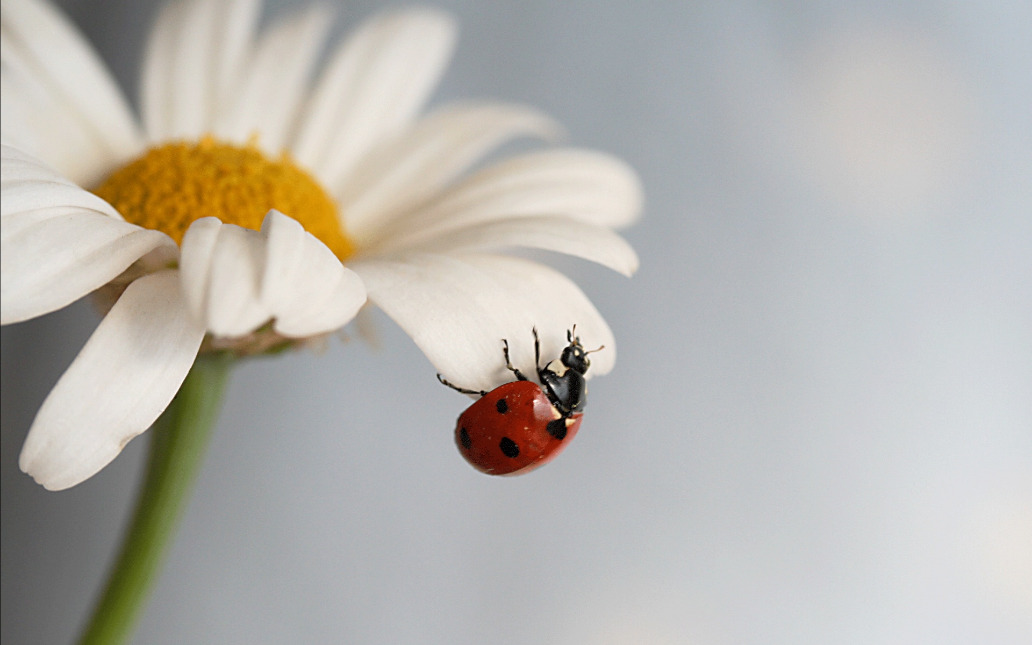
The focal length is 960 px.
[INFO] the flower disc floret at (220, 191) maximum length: 1.2cm
